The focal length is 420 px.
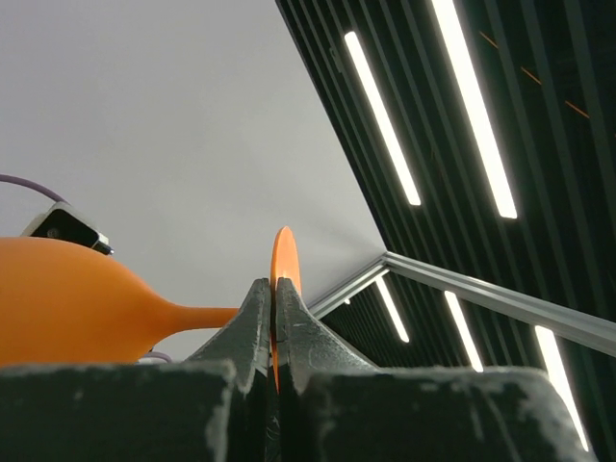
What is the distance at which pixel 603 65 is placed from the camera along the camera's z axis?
4.930 feet

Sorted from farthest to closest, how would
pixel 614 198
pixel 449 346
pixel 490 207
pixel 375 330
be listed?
pixel 375 330, pixel 449 346, pixel 490 207, pixel 614 198

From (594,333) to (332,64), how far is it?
96.96 inches

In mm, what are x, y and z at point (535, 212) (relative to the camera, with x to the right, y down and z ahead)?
(1104, -91, 2087)

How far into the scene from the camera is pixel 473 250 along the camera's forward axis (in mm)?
2609

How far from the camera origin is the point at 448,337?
3.52 m

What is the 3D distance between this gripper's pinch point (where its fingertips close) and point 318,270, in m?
0.80

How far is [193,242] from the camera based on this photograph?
0.82 meters

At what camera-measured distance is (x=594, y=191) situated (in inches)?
71.39

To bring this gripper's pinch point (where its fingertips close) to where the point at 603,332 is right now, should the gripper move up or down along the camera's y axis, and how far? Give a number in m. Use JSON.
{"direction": "down", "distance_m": 0.112}

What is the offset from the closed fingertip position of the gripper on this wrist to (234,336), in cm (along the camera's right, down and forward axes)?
(-0.4, 0.4, -6.0)

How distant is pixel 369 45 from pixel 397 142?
595mm

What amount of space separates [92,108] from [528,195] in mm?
1976

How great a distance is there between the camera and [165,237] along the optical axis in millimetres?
794

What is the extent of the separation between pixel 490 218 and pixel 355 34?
128.2 cm

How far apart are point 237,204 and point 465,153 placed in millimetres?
1714

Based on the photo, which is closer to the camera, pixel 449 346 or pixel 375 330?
pixel 449 346

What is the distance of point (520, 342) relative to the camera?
8.952 feet

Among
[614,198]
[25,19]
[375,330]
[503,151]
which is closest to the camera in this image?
[25,19]

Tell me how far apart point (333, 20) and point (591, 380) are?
252.0 cm

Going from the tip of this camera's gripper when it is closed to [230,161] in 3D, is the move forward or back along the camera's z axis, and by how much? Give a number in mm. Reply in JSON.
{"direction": "forward", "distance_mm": 676}

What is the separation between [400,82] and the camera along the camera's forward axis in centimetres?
232.9

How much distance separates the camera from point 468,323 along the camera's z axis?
313.7cm

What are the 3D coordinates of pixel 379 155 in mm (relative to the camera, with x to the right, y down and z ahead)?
(483, -515, 2875)

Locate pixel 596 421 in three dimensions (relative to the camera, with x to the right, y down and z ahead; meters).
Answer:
(1.665, 1.103, 2.494)

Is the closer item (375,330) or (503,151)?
(503,151)

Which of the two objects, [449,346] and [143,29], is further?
[449,346]
